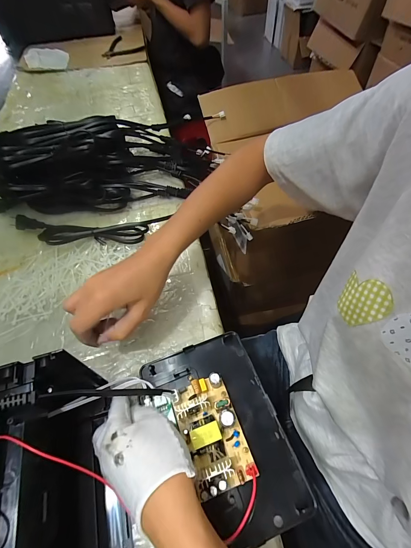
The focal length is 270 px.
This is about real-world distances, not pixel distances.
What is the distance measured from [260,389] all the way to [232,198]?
239 mm

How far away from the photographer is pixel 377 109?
0.243 m

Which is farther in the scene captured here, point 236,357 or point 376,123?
point 236,357

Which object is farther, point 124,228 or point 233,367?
point 124,228

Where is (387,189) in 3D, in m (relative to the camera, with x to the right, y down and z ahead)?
(0.168, -0.077, 0.248)

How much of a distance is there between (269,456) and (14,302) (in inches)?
15.29

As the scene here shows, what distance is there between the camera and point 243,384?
0.306 metres

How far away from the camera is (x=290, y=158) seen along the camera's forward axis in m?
0.332

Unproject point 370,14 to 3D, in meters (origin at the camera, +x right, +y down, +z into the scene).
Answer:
(0.994, -1.562, 1.637)

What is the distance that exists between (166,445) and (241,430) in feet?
0.310

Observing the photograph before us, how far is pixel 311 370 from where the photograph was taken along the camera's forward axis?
1.298 feet

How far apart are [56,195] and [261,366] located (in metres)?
0.480

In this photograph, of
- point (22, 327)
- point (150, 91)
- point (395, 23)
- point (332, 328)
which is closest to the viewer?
point (332, 328)

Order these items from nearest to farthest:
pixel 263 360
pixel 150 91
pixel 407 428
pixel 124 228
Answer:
pixel 407 428 → pixel 124 228 → pixel 263 360 → pixel 150 91

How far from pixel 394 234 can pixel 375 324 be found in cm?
8.1

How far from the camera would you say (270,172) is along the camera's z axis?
36.8cm

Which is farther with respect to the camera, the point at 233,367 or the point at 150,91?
the point at 150,91

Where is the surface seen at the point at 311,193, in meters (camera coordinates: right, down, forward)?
(0.134, -0.102, 0.340)

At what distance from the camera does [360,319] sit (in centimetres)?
25.8

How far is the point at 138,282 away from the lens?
292 millimetres

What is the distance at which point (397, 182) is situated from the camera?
240 mm

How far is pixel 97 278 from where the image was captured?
0.932 feet

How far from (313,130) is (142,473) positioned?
36.8cm
